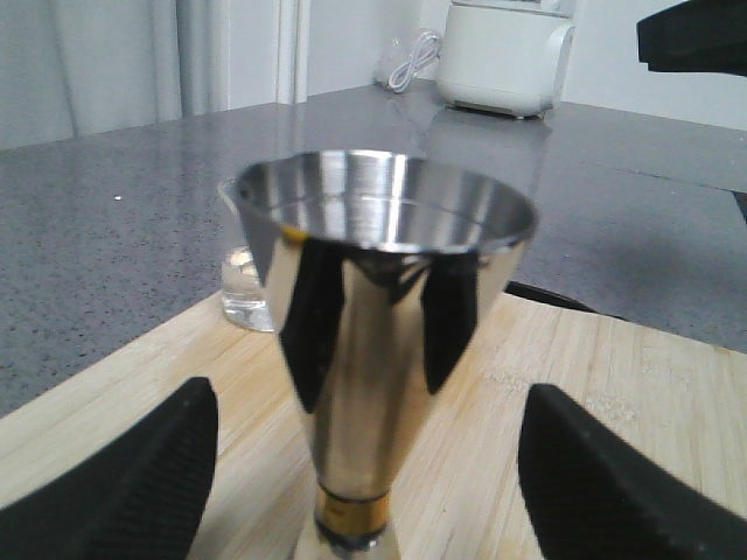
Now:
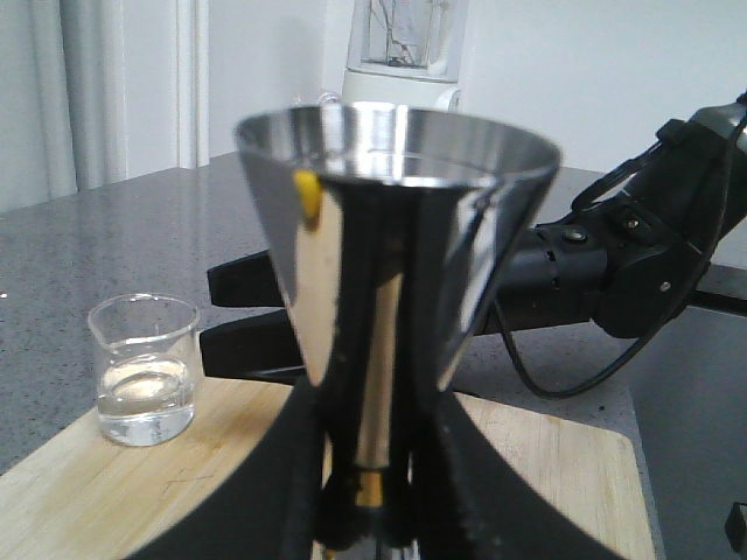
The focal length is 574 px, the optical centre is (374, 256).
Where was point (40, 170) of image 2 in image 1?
[149, 91]
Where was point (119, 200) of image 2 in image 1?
[221, 126]
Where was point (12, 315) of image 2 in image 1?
[127, 215]
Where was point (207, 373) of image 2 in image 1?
hidden
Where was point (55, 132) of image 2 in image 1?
[164, 53]
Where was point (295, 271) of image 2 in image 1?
moved
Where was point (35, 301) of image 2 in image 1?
[148, 205]
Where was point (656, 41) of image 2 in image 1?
out of view
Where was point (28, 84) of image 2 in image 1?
[140, 0]
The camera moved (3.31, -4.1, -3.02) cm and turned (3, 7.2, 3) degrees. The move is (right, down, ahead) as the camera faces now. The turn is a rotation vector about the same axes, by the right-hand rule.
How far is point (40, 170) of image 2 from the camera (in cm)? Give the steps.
In image 1: (149, 91)
Lens distortion: small
Without the rotation = (149, 91) rotated by (-3, -7.2, -3) degrees = (57, 129)
Parallax in y = 129 - 170 = -41 px
Pixels from centre = 129 - 256 = -127 px
Depth = (focal length · move down - pixels from centre · move ahead) / parallax = (574 · (-4.1) - (-127) · (-3.02)) / (-41) = (-2353.4 - 383.54) / (-41) = -2736.94 / (-41) = 66.8 cm
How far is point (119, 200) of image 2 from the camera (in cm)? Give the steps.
In image 1: (221, 126)
Lens distortion: small
Without the rotation = (221, 126) rotated by (-3, -7.2, -3) degrees = (137, 163)
Parallax in y = 163 - 200 = -37 px
Pixels from centre = 163 - 256 = -93 px
Depth = (focal length · move down - pixels from centre · move ahead) / parallax = (574 · (-4.1) - (-93) · (-3.02)) / (-37) = (-2353.4 - 280.86) / (-37) = -2634.26 / (-37) = 71.2 cm
